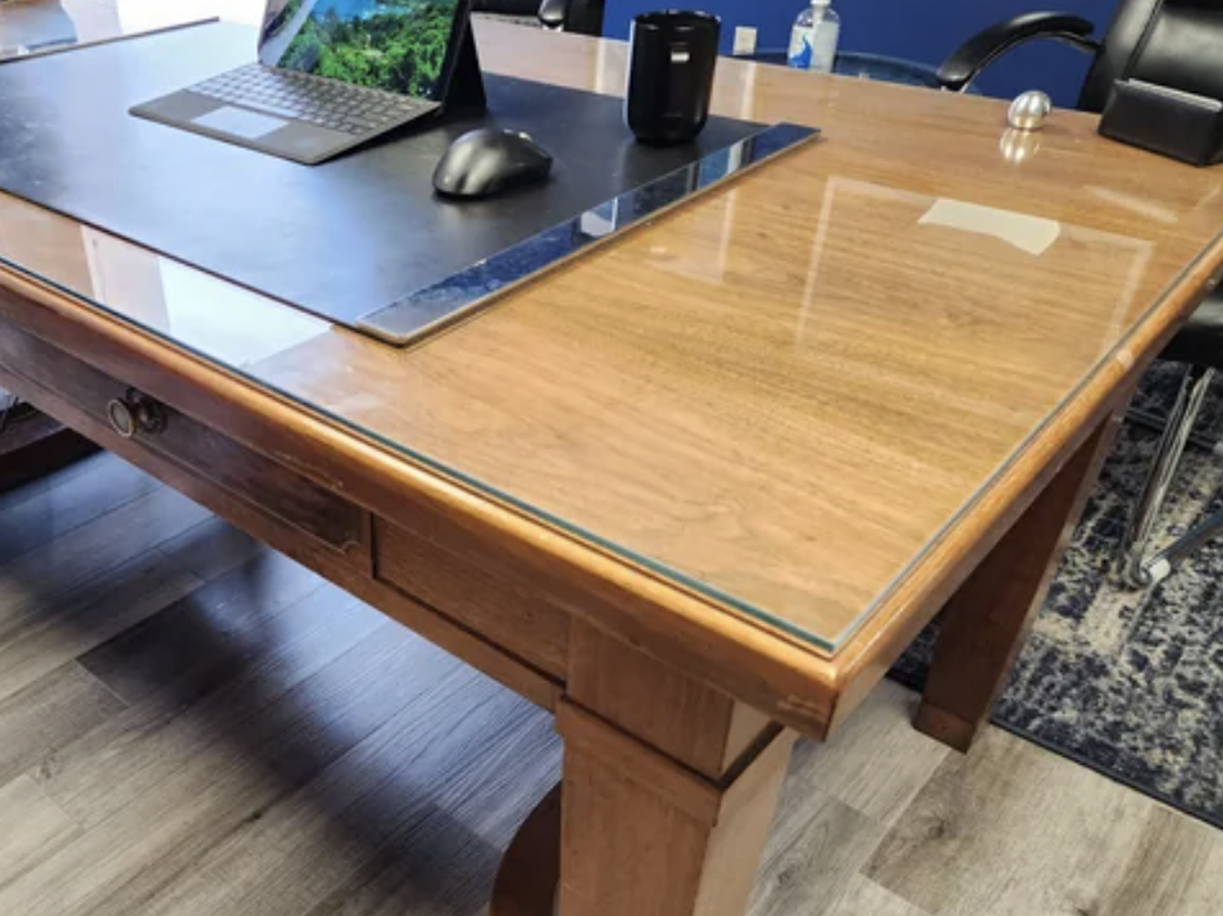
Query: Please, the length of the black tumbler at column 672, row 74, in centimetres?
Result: 12 centimetres
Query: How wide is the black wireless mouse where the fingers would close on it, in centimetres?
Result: 6 centimetres
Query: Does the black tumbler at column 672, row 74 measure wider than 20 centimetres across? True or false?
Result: false
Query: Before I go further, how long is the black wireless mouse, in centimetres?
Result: 10 centimetres
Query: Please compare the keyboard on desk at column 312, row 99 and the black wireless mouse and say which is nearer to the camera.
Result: the black wireless mouse
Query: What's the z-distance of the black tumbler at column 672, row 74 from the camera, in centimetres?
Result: 126 centimetres
